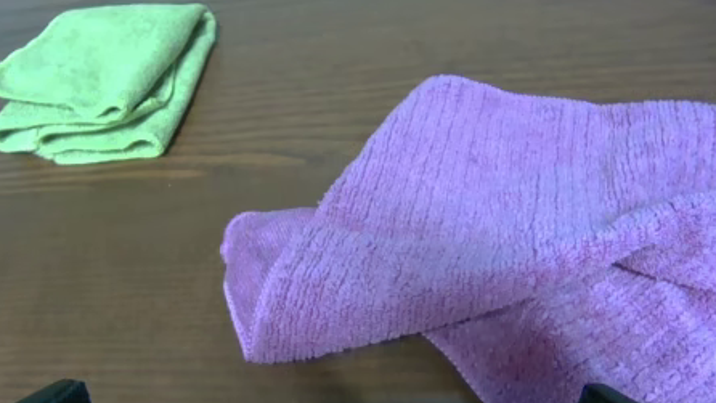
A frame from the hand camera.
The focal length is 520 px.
Need depth of the spot at pixel (389, 39) from the camera.
38.8 centimeters

Now determine: the spot at pixel (580, 320) or the spot at pixel (195, 129), which is farther from the camera?
the spot at pixel (195, 129)

Depth reading at the spot at pixel (28, 151)?
34.8 centimeters

I'd like the distance from the camera to the spot at pixel (710, 92).
31.0 centimeters

checking depth order, the spot at pixel (158, 201) or the spot at pixel (395, 320) nearer the camera?
the spot at pixel (395, 320)

Kindly provide the distance between the spot at pixel (28, 151) and the spot at pixel (710, 92).
43.2 centimeters

